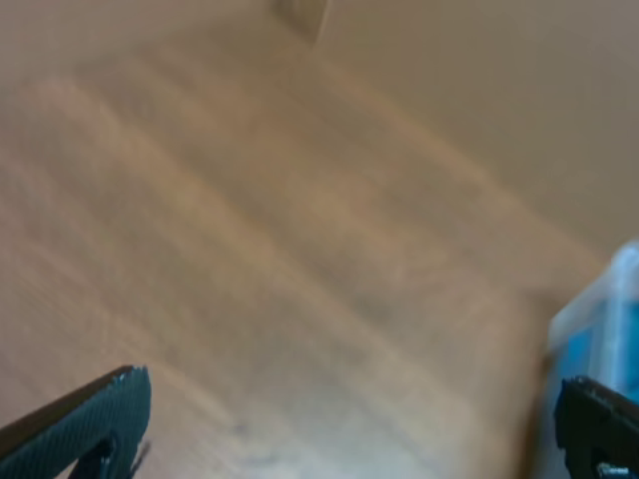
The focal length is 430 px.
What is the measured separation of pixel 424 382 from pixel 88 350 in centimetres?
31.0

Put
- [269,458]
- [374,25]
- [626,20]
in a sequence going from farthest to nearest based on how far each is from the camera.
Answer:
[374,25]
[626,20]
[269,458]

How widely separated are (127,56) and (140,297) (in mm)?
363

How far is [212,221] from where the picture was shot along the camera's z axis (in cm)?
48.2

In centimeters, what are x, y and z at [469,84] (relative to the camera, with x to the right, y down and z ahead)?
(22.8, -23.6, 63.9)

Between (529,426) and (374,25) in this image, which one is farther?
(374,25)

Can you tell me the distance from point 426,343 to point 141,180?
1.177ft

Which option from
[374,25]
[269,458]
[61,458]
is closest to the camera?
[61,458]

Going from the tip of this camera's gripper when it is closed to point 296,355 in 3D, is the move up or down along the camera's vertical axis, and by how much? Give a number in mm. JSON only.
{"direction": "down", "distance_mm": 78}

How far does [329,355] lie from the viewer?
42.6 centimetres

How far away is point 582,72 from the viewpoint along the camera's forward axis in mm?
535

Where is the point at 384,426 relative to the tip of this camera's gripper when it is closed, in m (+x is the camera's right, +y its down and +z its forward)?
(0.053, 0.141, 0.304)

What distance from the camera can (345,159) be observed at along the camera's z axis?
0.592 meters

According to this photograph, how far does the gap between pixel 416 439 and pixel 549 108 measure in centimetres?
48.0

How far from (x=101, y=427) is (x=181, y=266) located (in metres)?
0.374

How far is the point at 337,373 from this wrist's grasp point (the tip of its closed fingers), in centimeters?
33.7

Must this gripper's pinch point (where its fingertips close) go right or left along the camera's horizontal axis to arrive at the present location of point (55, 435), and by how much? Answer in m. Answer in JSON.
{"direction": "left", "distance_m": 0.048}

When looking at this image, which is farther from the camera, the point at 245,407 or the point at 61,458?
the point at 245,407

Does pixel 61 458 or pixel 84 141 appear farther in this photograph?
pixel 84 141

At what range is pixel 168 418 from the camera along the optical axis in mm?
365

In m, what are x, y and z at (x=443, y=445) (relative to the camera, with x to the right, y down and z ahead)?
(0.119, 0.196, 0.401)

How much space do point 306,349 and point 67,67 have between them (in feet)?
1.515

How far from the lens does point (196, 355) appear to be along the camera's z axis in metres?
0.398

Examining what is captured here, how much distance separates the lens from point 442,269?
0.523 metres

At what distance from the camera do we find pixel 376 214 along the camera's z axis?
548 millimetres

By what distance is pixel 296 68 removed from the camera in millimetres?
681

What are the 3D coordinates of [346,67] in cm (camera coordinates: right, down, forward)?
(4.7, -28.8, 72.0)
